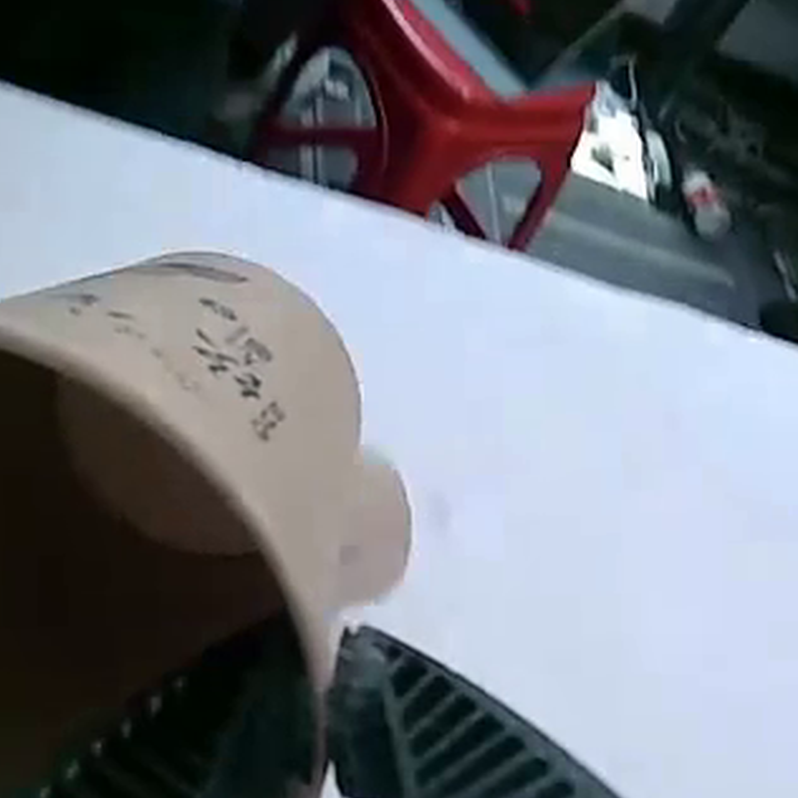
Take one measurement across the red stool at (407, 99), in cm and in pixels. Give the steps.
Actual size ≈ 36.7 cm
Edge pixels: (299, 48), (566, 175)
Size in pixels = √((566 - 299)² + (175 - 48)²) = 296 px
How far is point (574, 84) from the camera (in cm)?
137.5
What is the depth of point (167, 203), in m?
0.478
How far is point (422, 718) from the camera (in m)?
0.113
